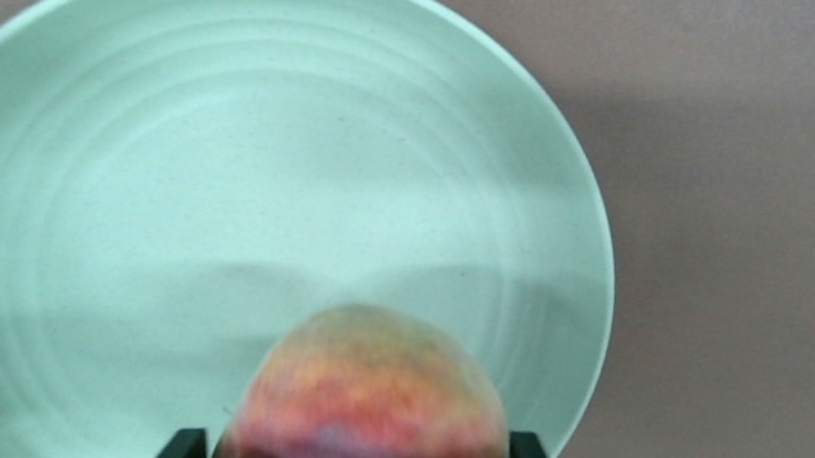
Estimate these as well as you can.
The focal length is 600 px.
<question>If someone accidentally deleted half the image and the part of the plate located at (204, 148) vanished, which half went, right or left?
A: left
B: right</question>
<answer>A</answer>
<question>If I push the plate located at (204, 148) from its left side, will it move toward the centre or away from the centre of the photo?
A: toward the centre
B: away from the centre</question>
<answer>A</answer>
